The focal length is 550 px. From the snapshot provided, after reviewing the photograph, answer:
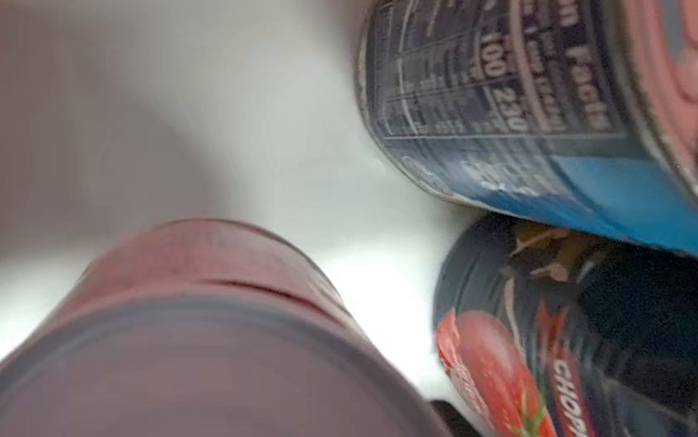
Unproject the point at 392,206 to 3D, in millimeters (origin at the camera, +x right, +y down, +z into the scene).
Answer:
(13, -5, 200)

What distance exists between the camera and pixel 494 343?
0.17 m

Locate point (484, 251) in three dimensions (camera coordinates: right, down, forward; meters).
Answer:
(0.038, 0.008, 0.191)

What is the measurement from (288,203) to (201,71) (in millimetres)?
50

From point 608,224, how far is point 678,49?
39 millimetres

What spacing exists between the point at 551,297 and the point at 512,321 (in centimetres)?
1.4

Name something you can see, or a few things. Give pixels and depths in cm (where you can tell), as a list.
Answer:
- pink-labelled can [180, 397]
- blue-labelled can [522, 72]: 10.7 cm

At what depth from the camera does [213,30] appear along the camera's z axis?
172 millimetres

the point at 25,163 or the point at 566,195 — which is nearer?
the point at 566,195

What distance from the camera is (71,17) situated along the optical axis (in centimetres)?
15.7

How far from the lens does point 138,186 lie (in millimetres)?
172

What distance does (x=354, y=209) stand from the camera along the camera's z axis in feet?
0.64

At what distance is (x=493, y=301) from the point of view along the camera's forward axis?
0.582ft

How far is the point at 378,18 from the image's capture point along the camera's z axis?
0.578 ft

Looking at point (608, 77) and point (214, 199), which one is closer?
point (608, 77)

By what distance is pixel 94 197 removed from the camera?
16.8cm

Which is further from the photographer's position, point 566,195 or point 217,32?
point 217,32

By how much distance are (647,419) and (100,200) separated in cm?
14.2
